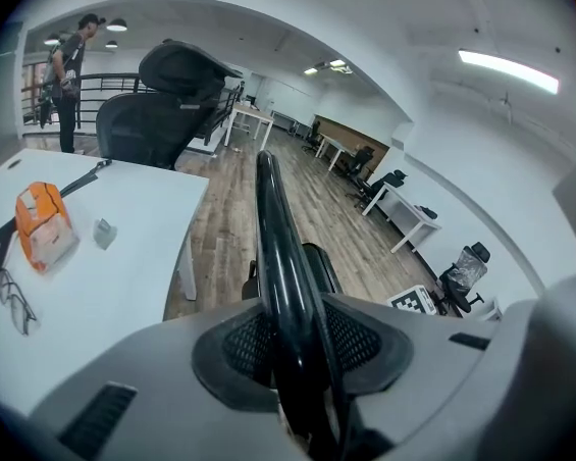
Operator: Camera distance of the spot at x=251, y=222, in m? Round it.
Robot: 1.45
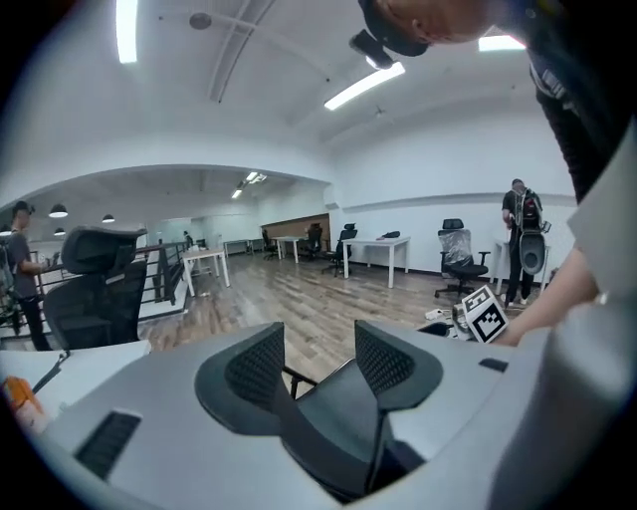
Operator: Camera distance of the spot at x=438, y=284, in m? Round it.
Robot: 2.05
